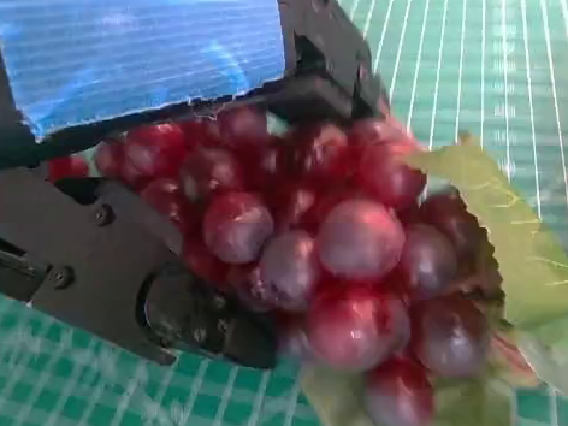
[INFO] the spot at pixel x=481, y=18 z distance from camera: 233 millimetres
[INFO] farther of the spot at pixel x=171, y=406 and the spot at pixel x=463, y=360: The spot at pixel x=171, y=406
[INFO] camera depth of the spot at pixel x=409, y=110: 198 millimetres
